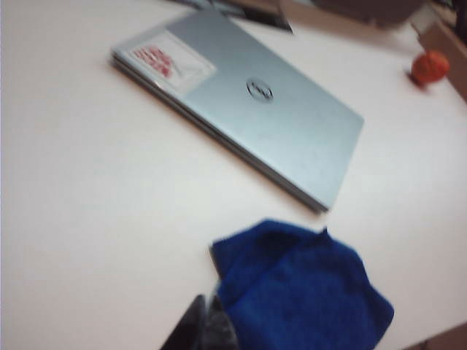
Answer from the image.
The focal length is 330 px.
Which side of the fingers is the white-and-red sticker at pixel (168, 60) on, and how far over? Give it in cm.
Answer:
Roughly 8.4 cm left.
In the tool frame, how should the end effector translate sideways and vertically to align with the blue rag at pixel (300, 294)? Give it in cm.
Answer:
Move 6.6 cm right and 17.2 cm down.
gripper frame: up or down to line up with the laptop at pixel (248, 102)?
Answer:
It's down.
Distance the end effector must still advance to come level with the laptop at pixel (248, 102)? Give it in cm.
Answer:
36.6 cm ahead.
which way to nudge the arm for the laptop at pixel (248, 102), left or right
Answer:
Confirmed: right.
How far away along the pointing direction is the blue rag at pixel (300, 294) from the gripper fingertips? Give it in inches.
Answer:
The blue rag at pixel (300, 294): 6.2 in.
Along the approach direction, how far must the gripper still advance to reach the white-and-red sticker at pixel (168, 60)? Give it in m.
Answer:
About 0.372 m along the axis.
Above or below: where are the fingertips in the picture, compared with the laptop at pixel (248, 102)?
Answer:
In the picture, the fingertips are below the laptop at pixel (248, 102).
